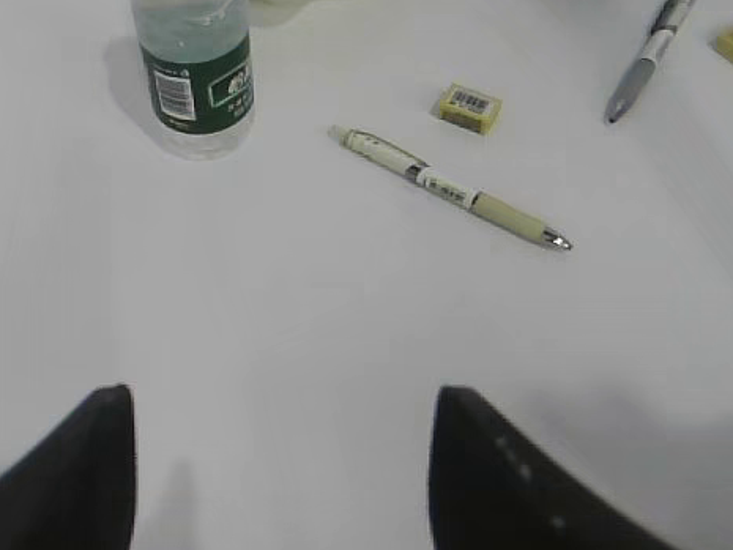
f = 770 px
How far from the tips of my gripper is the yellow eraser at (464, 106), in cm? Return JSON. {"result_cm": 37.2}
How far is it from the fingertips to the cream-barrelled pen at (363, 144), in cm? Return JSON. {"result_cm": 34.5}
